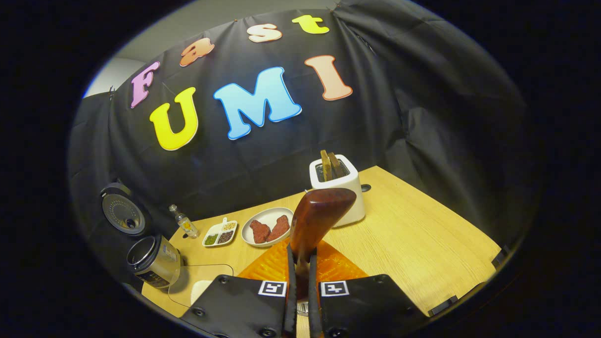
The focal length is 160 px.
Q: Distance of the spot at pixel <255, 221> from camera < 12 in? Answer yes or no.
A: No
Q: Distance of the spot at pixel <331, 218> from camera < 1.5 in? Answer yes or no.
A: No
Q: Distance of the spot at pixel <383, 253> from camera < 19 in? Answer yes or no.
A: Yes
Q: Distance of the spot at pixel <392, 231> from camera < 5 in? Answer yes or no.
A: No
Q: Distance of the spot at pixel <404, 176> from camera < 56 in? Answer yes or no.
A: Yes
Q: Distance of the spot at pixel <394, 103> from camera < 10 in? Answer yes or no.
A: No
